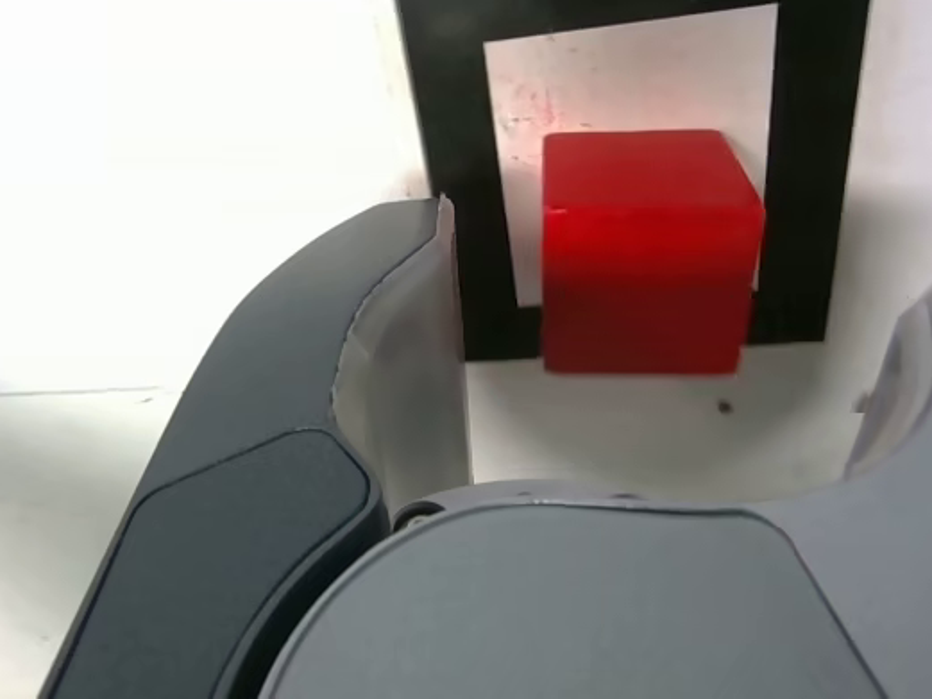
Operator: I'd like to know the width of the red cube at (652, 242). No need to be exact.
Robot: about 4 centimetres
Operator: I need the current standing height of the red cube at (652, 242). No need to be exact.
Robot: about 4 centimetres
